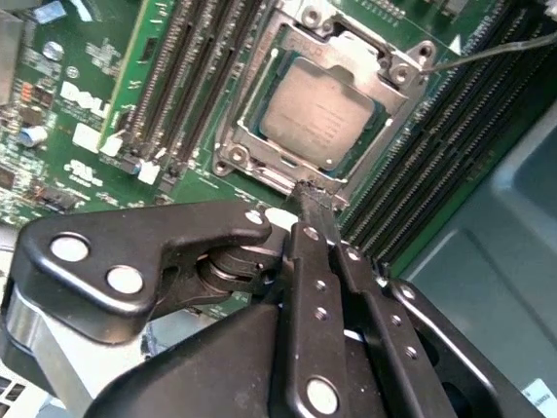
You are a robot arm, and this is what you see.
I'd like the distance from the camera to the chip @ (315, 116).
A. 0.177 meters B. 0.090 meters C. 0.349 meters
A
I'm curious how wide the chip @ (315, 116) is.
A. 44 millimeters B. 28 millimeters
A
